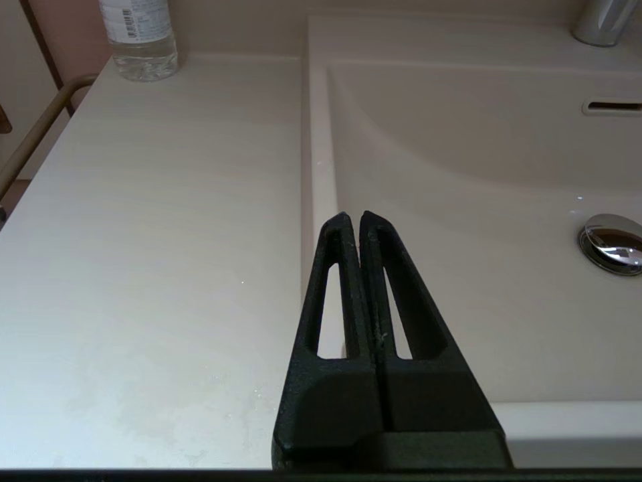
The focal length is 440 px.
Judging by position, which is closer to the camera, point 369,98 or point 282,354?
point 282,354

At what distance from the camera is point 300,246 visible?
13.07 inches

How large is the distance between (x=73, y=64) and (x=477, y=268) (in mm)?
559

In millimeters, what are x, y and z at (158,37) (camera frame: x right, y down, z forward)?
(-173, -215, 460)

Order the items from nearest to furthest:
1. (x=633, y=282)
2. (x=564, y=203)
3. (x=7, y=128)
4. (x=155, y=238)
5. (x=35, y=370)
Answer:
1. (x=35, y=370)
2. (x=155, y=238)
3. (x=633, y=282)
4. (x=564, y=203)
5. (x=7, y=128)

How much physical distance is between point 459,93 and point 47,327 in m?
0.403

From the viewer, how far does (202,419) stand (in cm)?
24.1

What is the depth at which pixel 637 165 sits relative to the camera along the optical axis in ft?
1.523

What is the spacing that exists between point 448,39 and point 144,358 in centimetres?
42.1

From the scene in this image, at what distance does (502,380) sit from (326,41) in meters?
0.358

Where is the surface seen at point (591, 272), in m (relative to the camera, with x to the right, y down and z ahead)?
(0.259, 0.030, 0.416)

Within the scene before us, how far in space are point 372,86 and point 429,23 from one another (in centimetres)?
12.8

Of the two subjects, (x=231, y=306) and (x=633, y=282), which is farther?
(x=633, y=282)

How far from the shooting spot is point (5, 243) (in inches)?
12.54

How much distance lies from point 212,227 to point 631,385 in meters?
0.350

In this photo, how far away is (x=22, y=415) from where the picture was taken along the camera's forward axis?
23.7 centimetres

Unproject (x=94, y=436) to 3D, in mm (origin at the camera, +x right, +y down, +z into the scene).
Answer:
(-124, 107, 231)

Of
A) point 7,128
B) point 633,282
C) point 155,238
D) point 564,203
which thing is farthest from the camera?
point 7,128

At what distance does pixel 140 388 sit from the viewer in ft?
0.824

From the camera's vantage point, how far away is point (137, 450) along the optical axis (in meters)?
0.228

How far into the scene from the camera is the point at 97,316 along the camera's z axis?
11.13 inches

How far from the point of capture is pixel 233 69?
518mm

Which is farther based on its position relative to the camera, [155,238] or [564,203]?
[564,203]
